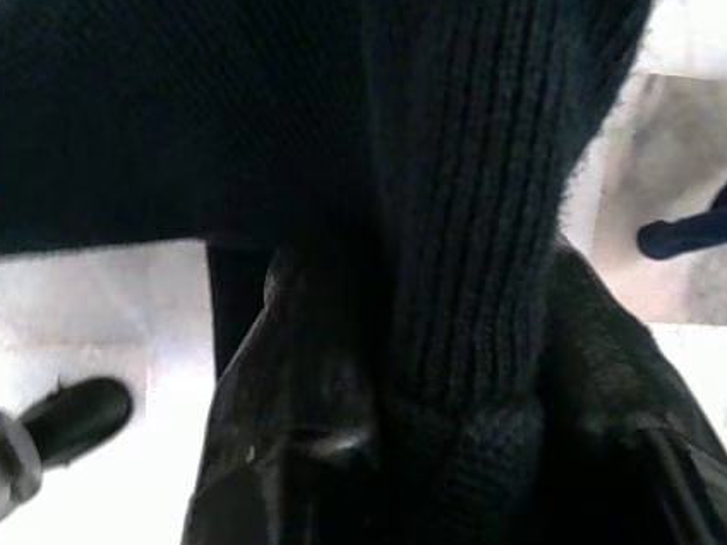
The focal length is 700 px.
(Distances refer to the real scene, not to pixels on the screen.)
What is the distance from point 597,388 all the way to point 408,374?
16 millimetres

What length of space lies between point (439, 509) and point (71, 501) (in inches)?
27.39

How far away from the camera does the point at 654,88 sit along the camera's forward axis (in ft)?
2.79

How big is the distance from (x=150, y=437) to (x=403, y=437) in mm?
666

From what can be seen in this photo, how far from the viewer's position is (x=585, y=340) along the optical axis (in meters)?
0.06

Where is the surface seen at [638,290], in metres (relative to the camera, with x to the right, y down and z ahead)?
(0.322, 0.021, 0.827)

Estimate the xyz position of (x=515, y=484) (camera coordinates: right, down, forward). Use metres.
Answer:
(0.013, 0.018, 0.060)

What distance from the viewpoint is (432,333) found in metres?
0.06

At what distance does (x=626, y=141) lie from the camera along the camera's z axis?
0.84 metres

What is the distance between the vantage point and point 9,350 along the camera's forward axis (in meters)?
0.66

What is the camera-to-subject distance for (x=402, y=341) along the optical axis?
60mm

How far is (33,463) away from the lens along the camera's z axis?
15.90 inches

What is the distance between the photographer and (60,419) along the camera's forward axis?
0.61 metres

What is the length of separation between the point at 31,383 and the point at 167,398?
0.13m

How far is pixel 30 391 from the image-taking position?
66.2cm

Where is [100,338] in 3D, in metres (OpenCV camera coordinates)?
(-0.260, 0.065, 0.674)
